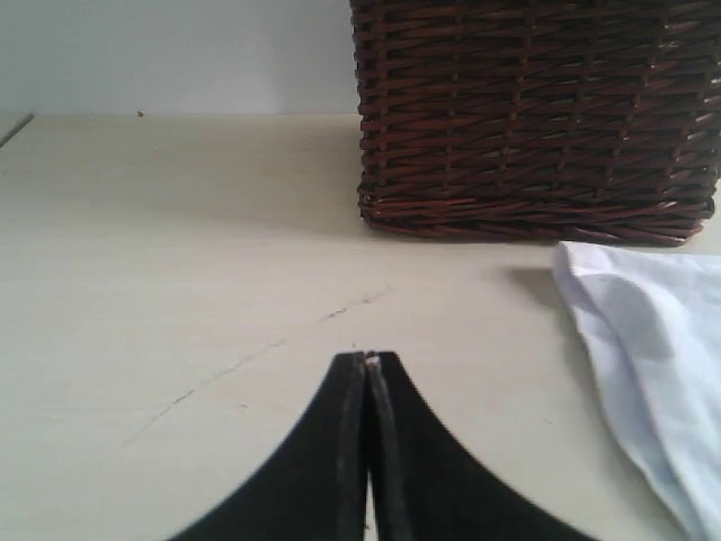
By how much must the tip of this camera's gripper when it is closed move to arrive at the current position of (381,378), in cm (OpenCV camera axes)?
(0.2, -0.8, -1.8)

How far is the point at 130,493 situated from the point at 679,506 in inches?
10.54

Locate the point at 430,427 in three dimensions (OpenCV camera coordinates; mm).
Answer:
(11, 28, 85)

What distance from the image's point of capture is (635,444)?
0.973 feet

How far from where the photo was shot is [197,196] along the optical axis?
0.511 metres

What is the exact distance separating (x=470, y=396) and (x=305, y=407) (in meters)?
0.095

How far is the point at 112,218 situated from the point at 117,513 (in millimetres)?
278

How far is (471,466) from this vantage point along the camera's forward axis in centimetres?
7.4

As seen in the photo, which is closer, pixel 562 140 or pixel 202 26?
pixel 562 140

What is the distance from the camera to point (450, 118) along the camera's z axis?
0.392m

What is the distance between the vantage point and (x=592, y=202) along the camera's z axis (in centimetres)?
43.3

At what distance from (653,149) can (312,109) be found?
38.3 cm

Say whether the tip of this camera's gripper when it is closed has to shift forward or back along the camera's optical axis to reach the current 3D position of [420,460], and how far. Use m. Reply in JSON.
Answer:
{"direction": "back", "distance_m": 0.044}

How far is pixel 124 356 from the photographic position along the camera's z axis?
0.351 m

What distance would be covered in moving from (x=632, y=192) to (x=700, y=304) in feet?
0.323

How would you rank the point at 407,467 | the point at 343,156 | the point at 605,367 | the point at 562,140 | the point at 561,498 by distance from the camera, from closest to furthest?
1. the point at 407,467
2. the point at 561,498
3. the point at 605,367
4. the point at 562,140
5. the point at 343,156

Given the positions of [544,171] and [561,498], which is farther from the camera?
[544,171]

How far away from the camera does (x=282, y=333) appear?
0.367m

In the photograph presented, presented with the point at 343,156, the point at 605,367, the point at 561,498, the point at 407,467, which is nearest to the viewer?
the point at 407,467

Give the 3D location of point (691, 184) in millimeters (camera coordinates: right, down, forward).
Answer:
(253, -47, 426)

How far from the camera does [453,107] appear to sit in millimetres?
387

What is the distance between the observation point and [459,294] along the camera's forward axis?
1.301 feet

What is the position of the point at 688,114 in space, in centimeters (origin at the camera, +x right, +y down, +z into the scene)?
(22.9, -9.1, 38.8)

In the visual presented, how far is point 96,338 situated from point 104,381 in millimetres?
40

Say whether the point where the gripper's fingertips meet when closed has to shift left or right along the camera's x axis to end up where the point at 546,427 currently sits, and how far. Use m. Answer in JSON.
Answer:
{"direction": "right", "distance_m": 0.102}

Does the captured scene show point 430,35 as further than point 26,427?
Yes

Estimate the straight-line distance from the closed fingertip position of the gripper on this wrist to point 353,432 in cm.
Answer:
3.6
